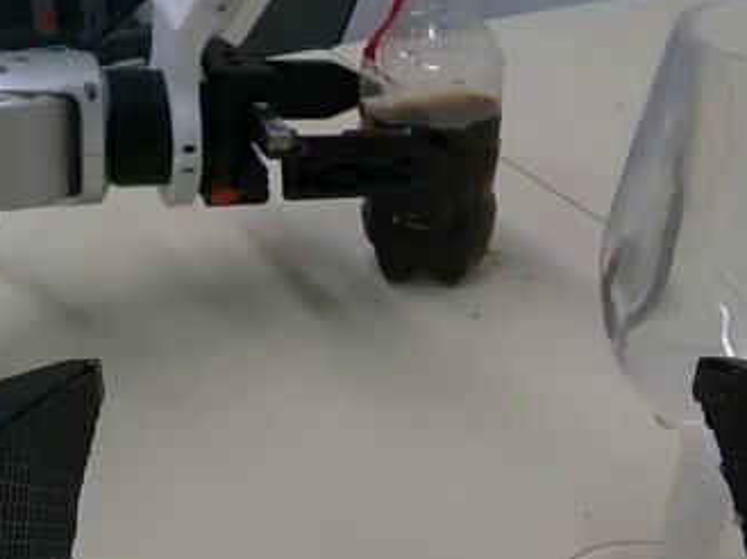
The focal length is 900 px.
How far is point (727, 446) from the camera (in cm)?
9.8
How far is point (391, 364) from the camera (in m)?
0.353
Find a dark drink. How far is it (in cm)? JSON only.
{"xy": [427, 228], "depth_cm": 38.6}
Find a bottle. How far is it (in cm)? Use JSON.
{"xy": [434, 57], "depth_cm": 35.7}
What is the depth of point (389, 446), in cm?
31.6
